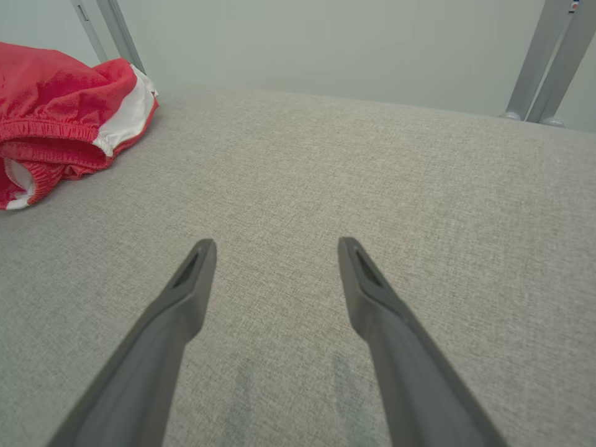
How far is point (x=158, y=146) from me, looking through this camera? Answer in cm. ~32.7 centimetres
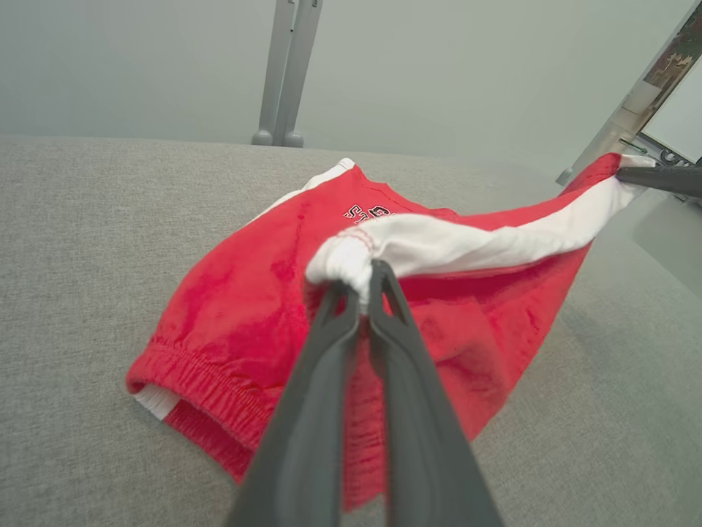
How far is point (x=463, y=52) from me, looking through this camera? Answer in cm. ~74.7 centimetres
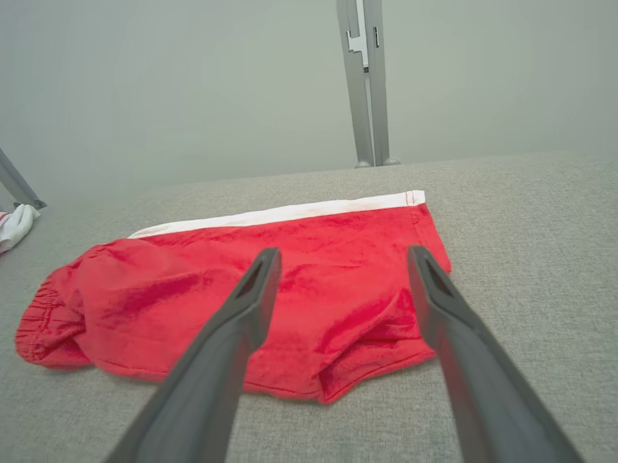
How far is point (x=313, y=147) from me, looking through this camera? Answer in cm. ~73.6 centimetres
